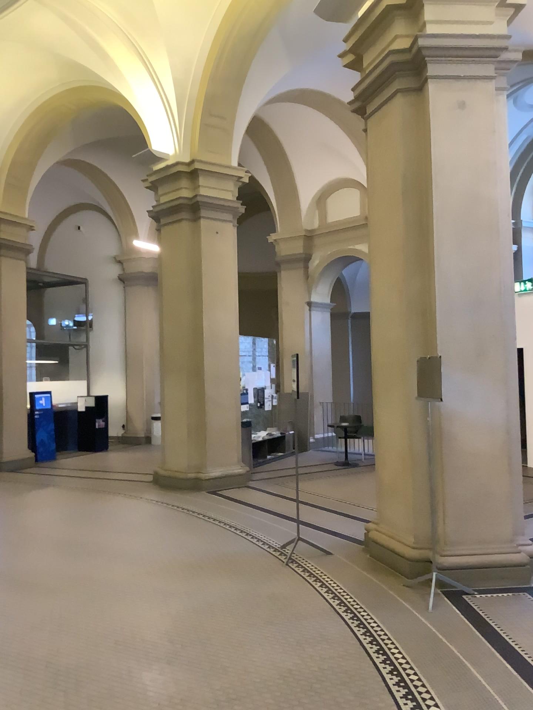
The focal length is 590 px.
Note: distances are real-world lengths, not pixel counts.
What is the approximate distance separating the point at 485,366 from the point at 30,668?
3.69m

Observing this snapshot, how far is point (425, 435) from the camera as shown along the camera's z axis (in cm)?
464

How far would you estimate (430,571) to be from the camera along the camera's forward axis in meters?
4.45

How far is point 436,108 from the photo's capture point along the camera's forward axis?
4703 millimetres

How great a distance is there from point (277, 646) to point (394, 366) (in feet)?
7.83

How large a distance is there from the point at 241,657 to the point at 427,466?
2.08m

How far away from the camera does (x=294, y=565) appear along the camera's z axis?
489 centimetres

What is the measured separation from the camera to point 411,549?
4.75 m

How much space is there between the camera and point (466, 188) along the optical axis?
15.4 ft

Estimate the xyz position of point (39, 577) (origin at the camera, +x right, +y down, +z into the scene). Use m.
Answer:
(-1.80, 1.83, 4.71)

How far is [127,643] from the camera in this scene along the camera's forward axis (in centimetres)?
355

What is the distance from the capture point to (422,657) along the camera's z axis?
332 cm

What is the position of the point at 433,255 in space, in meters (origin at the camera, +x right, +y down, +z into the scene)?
(1.31, -0.72, 4.62)

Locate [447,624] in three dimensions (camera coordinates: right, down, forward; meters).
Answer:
(1.14, 1.74, 3.72)

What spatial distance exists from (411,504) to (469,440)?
2.36 ft

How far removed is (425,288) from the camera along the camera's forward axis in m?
4.70
